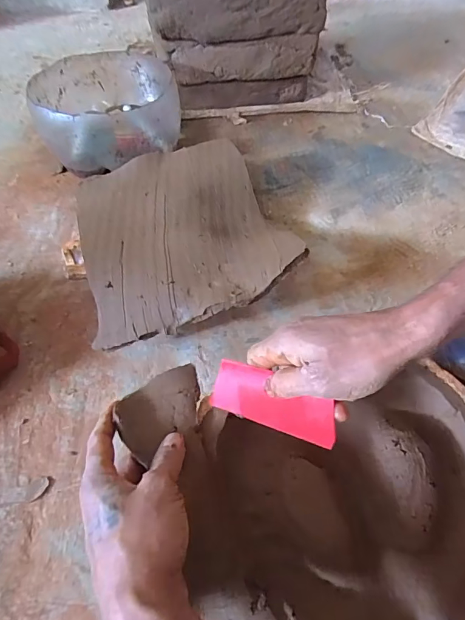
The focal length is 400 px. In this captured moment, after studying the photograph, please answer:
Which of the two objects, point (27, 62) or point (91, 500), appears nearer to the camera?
point (91, 500)

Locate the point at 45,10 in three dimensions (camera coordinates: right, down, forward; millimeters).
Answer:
(-595, -952, 1257)

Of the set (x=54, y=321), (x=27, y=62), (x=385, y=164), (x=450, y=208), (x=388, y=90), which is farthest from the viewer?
(x=27, y=62)

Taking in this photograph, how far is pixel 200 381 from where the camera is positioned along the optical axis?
1.505 ft

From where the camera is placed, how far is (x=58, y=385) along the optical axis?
1.506 feet

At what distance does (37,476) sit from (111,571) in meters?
0.215

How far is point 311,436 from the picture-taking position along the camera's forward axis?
322 millimetres

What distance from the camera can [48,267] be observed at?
0.563 metres

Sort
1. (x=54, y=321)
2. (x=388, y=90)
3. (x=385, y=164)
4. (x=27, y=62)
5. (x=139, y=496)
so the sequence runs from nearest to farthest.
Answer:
(x=139, y=496)
(x=54, y=321)
(x=385, y=164)
(x=388, y=90)
(x=27, y=62)

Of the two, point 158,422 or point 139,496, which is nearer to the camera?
point 139,496

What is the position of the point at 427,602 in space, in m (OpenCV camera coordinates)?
(0.145, 0.218, 0.295)

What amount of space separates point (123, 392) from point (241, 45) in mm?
632

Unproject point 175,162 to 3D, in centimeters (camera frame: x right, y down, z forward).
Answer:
(-8.5, -21.8, 58.5)

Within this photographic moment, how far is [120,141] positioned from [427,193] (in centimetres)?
50.0

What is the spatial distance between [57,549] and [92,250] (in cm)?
32.4

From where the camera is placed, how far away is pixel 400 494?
323mm

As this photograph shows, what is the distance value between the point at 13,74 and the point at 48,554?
3.481 feet

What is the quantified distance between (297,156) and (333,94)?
0.239m

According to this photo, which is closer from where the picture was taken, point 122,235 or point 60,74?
point 122,235

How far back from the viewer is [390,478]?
330mm

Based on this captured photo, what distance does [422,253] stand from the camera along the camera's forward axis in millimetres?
575

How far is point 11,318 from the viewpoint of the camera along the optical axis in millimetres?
512

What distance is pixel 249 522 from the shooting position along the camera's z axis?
0.330 meters
